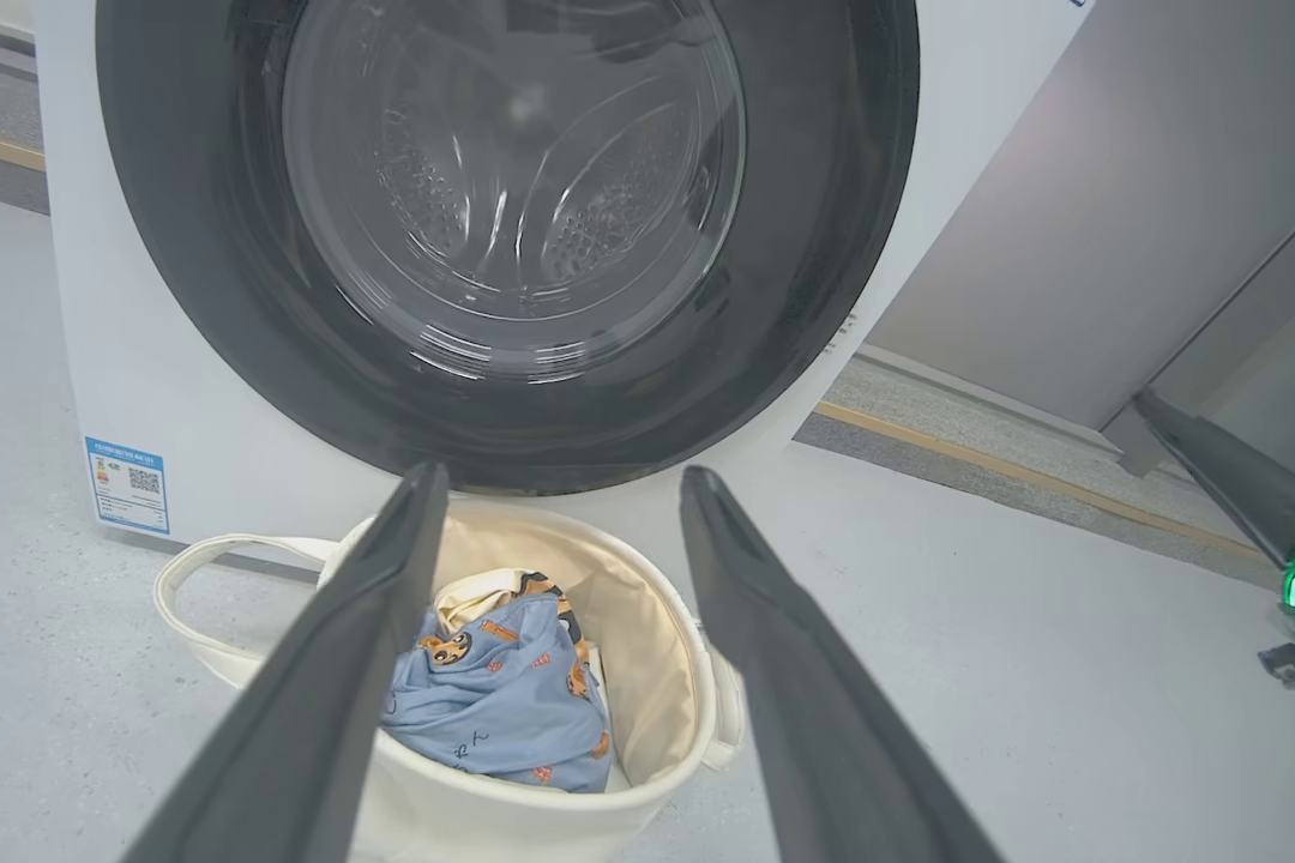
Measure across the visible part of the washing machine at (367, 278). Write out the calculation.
True span: about 61.7 cm
Opposite edges: (59, 278), (905, 278)
Apparent span = 905 - 59 = 846 px
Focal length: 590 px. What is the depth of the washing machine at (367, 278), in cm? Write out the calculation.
Depth = focal length * true span / apparent span = 590 * 61.7 / 846 = 43.0 cm
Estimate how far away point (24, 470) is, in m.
0.61
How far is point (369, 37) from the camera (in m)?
0.36
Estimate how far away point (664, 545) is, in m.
0.59
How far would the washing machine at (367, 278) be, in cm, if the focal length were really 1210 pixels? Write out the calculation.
Depth = focal length * true span / apparent span = 1210 * 61.7 / 846 = 88.2 cm
